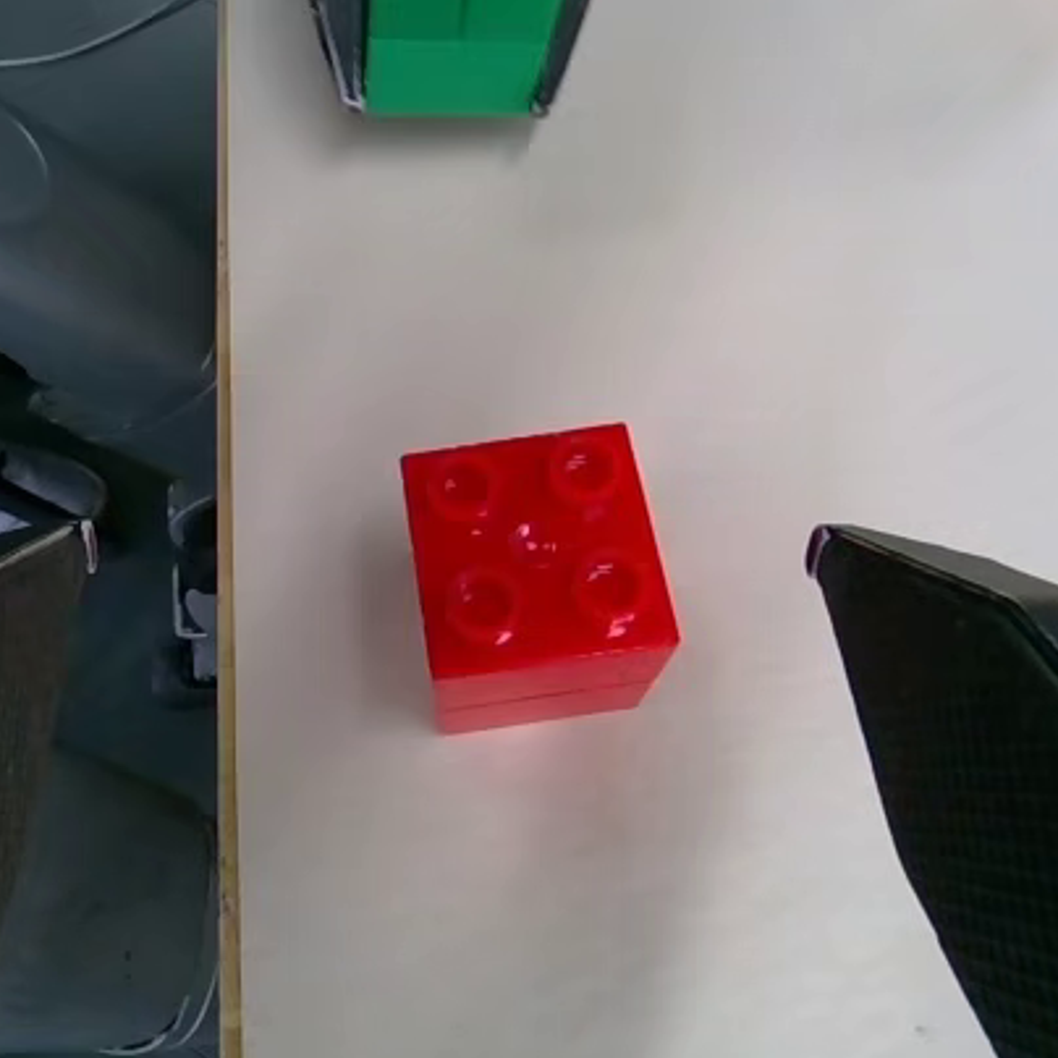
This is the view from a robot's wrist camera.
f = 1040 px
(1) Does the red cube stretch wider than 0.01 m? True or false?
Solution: true
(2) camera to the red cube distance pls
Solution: 0.13 m
